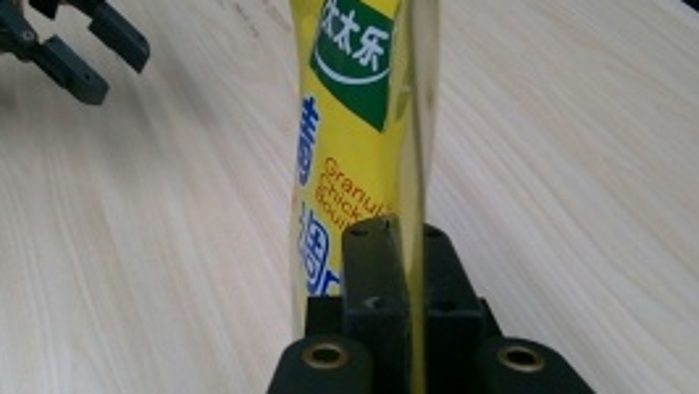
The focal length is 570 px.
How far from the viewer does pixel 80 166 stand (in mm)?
387

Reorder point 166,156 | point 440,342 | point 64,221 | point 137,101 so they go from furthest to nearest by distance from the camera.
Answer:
point 137,101 → point 166,156 → point 64,221 → point 440,342

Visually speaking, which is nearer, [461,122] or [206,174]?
[206,174]

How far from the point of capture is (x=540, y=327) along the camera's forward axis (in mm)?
315

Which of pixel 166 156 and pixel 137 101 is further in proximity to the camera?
pixel 137 101

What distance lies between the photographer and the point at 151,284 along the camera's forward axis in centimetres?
33.2

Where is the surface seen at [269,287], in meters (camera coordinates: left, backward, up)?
(0.047, -0.331, -0.053)

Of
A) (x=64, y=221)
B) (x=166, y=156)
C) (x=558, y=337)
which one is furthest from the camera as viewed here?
(x=166, y=156)

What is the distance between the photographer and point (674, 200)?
36.8 cm

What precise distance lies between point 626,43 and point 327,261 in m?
0.418

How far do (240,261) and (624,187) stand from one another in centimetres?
24.9

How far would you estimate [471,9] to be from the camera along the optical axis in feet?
1.603

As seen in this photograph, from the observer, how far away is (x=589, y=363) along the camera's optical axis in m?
0.302

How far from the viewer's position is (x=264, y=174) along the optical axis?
382 millimetres

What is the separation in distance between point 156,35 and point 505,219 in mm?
318

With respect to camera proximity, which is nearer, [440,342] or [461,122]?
[440,342]

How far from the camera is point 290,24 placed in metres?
0.479

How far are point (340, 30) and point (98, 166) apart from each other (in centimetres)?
32.7

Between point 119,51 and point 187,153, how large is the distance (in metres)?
0.080

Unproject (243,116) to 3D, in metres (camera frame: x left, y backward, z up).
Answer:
(0.077, -0.415, 0.058)

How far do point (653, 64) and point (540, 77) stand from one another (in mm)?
90

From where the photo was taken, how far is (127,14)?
0.492 metres

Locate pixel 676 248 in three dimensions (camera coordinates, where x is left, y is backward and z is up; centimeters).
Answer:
(-19.6, -34.6, -3.1)
